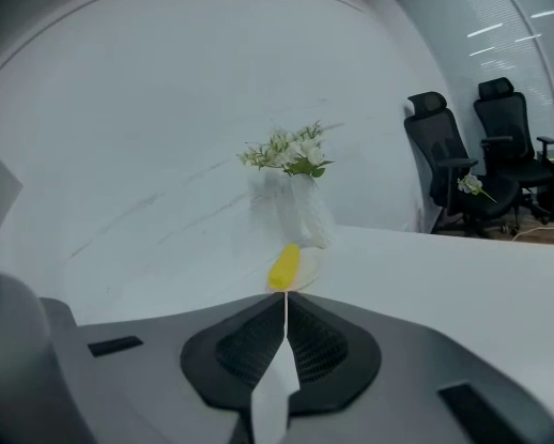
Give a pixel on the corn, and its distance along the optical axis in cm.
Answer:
(285, 265), 36.7 cm

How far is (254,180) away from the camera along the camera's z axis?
470mm

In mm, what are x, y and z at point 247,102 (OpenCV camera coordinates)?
(-98, -382, 440)

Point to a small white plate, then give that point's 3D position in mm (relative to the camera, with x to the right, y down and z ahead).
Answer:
(309, 265), at (82, 112, 399)

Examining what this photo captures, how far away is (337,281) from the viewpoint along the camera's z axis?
1.001 feet

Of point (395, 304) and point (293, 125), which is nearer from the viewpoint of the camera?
point (395, 304)

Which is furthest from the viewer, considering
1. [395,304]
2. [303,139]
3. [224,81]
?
[224,81]

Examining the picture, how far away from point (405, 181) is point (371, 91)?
1.952ft

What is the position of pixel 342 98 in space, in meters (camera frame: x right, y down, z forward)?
(0.298, -0.565, 0.594)

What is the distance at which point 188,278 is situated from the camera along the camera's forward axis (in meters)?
0.419

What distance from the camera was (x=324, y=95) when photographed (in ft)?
1.814

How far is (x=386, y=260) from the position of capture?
28.5 cm

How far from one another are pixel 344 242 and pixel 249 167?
34.7 centimetres

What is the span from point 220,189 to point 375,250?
0.425 meters

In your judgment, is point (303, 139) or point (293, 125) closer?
point (303, 139)

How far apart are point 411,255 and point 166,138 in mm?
650

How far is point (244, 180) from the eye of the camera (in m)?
0.460

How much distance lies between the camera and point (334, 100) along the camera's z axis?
57.4 centimetres

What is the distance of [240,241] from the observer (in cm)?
46.8
